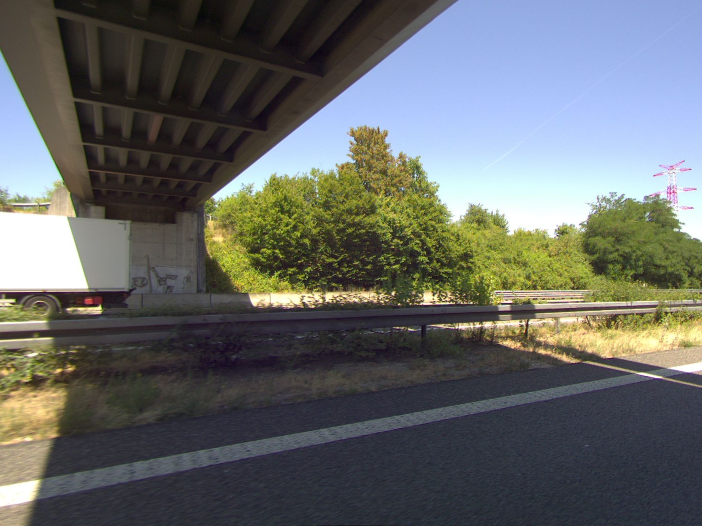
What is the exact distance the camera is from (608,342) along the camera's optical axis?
8.59m

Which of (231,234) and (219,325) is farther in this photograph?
(231,234)

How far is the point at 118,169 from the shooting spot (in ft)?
58.4

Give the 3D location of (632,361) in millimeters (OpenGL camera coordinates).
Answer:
(4597, -1551, -7038)

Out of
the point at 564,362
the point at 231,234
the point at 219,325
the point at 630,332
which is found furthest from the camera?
the point at 231,234

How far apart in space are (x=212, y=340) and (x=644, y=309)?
11.1 metres

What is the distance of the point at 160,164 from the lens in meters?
18.4

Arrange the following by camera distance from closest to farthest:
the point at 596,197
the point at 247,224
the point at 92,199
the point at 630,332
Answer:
the point at 630,332
the point at 92,199
the point at 247,224
the point at 596,197

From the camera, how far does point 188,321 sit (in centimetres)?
587

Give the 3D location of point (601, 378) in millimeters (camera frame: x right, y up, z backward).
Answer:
(3406, -1520, -5861)

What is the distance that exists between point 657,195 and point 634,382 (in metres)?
64.4

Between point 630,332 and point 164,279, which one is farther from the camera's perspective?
point 164,279

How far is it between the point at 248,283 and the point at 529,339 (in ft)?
70.1

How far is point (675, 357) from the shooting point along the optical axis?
7515 mm

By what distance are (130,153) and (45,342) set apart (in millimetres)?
14495

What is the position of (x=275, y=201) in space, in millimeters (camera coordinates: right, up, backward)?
(-5457, 4273, -31191)

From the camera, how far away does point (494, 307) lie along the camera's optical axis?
8.79m

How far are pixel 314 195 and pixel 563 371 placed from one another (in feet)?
100

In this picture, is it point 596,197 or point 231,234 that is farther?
point 596,197

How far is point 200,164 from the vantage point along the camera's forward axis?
59.7 feet

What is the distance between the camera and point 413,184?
43026mm

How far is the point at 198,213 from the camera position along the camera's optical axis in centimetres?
2745

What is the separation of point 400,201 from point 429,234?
4117 millimetres
